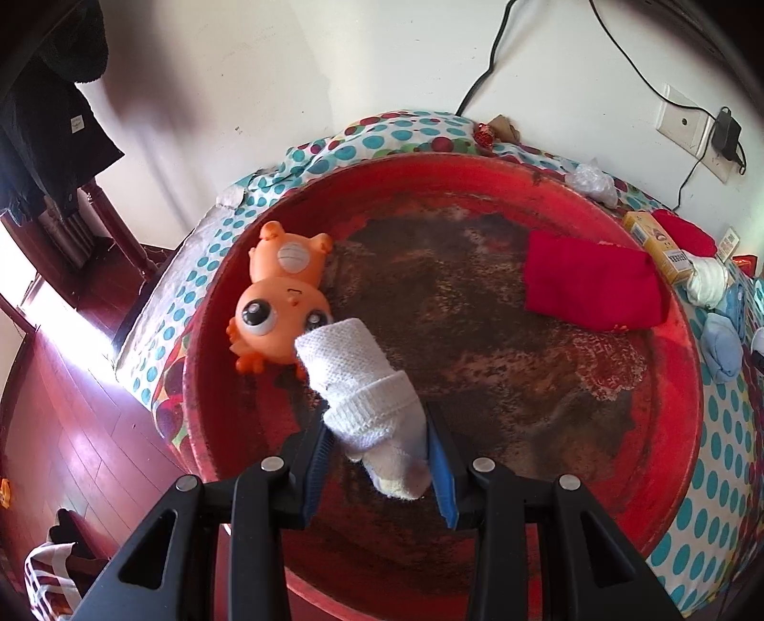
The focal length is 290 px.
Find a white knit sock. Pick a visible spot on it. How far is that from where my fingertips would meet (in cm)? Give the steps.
Where the fingertips would meet: pixel (376, 406), depth ~ 13.1 cm
White knit sock: pixel (375, 412), depth ~ 9.5 cm
Ahead = object depth - fingertip depth = 9.5 - 13.1 = -3.6 cm
Right of the fingertips ~ 0.0 cm
Down from the fingertips ~ -0.7 cm
Total distance = sqrt(ahead**2 + right**2 + down**2) = sqrt((-3.6)**2 + 0.0**2 + (-0.7)**2) = 3.7 cm
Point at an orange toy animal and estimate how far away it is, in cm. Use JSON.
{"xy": [282, 305], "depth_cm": 13.3}
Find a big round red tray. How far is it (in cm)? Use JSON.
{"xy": [428, 231], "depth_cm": 21.9}
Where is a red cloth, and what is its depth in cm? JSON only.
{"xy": [600, 287], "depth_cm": 14.8}
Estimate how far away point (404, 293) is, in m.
0.188
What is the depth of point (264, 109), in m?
0.408
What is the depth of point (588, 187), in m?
0.235
